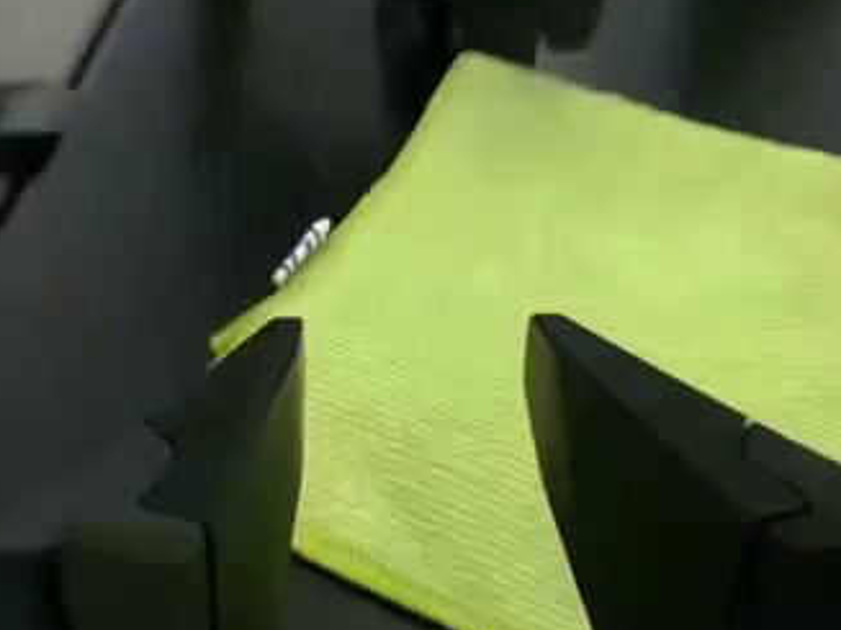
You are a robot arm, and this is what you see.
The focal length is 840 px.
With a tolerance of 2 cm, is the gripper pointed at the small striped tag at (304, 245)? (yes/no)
no

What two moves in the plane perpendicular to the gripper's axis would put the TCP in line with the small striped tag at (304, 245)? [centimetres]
left 1.9 cm; down 3.3 cm

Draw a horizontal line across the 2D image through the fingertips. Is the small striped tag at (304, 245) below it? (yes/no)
no

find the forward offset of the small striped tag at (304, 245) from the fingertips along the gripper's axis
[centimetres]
11.3 cm

